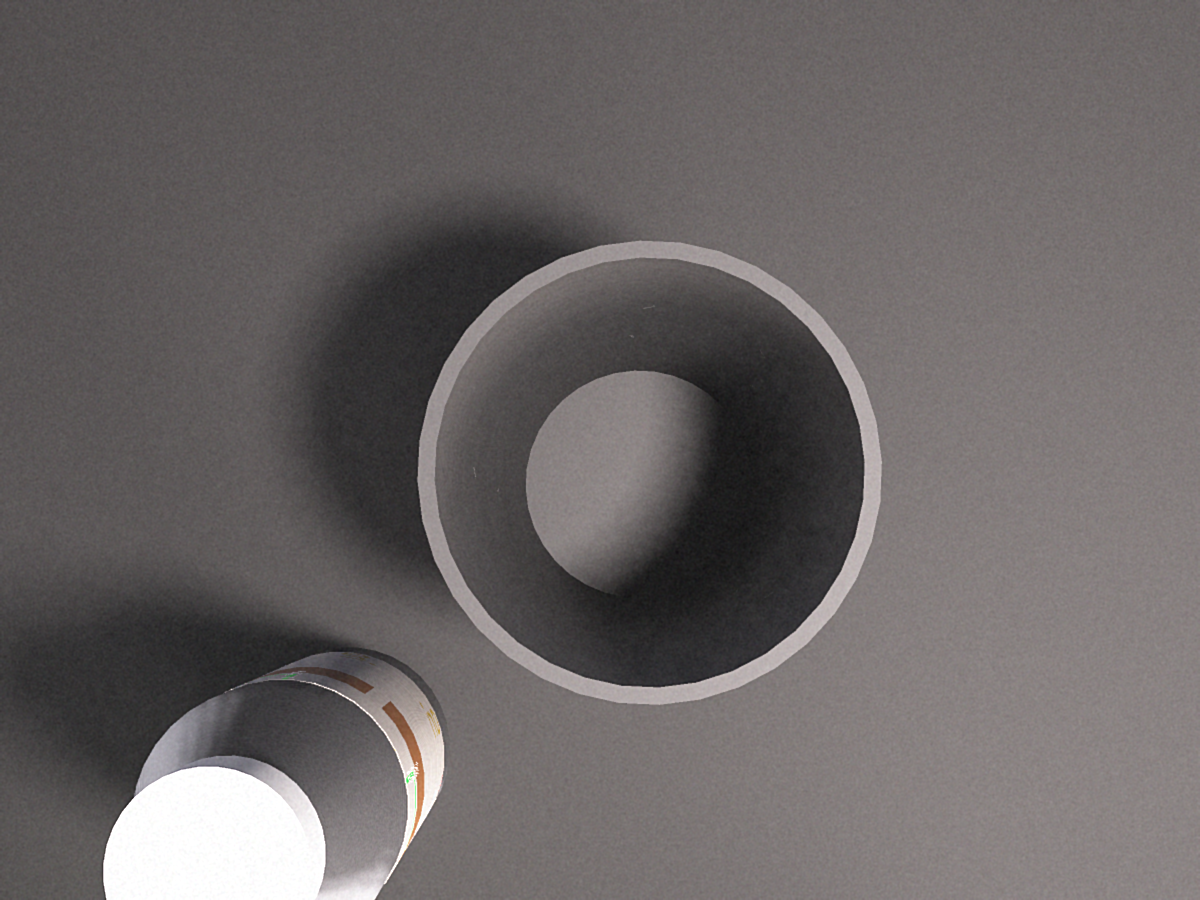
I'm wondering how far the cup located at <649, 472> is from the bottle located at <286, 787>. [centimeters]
15.2 centimetres

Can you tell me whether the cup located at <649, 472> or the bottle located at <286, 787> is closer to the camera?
The bottle

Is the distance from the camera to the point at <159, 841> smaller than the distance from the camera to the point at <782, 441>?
Yes

